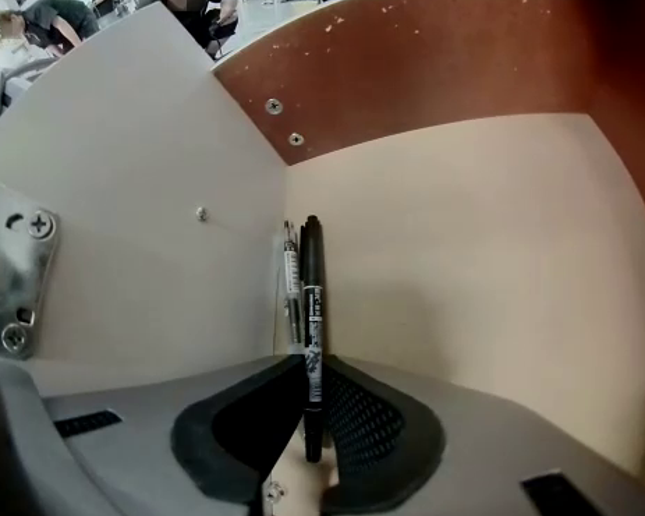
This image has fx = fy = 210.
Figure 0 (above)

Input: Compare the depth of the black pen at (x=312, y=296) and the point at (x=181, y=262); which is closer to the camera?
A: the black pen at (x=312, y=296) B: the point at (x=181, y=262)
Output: B
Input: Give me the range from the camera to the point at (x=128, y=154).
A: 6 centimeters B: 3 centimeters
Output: A
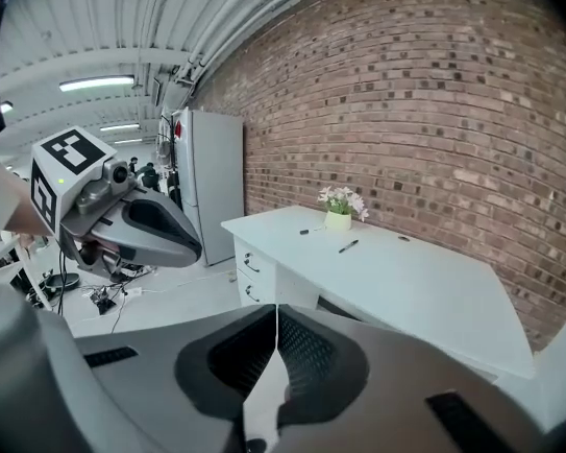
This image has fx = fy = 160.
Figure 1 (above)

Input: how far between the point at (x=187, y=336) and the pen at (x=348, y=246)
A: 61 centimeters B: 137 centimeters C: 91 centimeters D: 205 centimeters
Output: A
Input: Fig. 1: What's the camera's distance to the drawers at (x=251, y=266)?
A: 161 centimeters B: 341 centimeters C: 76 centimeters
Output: C
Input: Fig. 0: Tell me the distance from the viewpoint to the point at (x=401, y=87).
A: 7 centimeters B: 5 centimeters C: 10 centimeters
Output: C
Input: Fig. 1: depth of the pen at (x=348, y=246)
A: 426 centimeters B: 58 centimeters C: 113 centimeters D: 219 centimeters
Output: B
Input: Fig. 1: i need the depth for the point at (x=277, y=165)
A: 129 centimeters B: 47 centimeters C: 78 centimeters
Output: A
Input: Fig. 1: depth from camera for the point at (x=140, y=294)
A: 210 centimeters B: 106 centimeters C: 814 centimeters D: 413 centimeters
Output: B
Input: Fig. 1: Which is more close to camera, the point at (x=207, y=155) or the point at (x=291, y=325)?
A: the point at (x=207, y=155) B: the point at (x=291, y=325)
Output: B
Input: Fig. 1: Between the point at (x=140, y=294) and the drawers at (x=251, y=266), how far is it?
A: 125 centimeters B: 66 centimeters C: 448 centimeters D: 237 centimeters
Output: A
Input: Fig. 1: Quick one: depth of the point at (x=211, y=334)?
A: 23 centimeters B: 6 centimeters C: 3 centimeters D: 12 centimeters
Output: B
